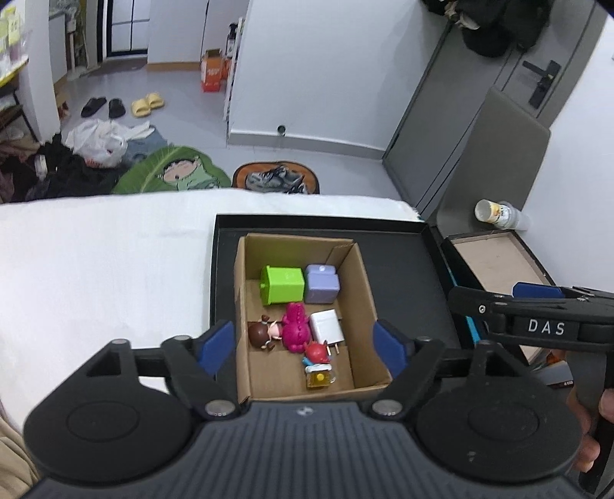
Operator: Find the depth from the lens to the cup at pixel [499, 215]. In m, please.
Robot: About 0.675 m from the camera.
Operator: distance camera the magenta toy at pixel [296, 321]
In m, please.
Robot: The magenta toy at pixel [296, 321] sits about 0.374 m away.
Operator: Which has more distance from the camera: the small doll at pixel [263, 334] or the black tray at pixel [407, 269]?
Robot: The black tray, it's more distant.
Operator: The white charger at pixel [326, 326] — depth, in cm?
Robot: Around 38.3 cm.
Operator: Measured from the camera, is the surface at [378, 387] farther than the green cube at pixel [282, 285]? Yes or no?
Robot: No
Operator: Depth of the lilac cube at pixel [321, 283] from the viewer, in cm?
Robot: 40.0 cm from the camera.
